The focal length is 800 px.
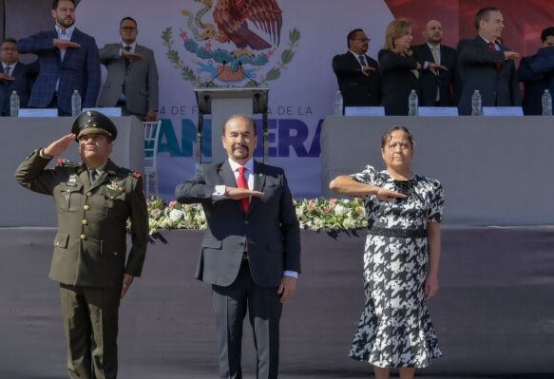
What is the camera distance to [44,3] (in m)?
8.51

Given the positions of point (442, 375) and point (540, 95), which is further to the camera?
point (540, 95)

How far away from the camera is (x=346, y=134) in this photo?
219 inches

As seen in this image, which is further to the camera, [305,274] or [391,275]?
[305,274]

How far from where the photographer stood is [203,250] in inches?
148

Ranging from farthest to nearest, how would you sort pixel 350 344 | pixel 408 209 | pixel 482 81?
1. pixel 482 81
2. pixel 350 344
3. pixel 408 209

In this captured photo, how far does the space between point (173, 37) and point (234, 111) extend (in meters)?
1.82

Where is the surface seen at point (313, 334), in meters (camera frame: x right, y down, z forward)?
(0.20, 0.83, 4.54)

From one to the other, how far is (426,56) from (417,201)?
470cm

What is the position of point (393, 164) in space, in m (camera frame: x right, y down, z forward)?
(0.56, -0.12, 3.86)

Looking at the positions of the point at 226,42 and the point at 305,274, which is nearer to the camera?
the point at 305,274

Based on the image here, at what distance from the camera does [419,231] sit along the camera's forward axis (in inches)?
151

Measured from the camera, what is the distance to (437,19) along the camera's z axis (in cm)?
865

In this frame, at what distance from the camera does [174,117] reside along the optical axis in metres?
8.30

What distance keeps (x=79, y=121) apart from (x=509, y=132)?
304 cm

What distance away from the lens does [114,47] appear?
8240mm

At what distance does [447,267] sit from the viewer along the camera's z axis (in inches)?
180

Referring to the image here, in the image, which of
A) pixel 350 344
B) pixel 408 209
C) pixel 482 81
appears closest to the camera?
pixel 408 209

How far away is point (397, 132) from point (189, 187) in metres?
1.03

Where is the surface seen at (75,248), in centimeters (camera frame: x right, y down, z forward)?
(-95, 28, 374)

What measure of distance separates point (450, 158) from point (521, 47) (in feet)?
12.5

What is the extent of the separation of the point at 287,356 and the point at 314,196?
330cm

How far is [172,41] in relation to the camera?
8.45 m
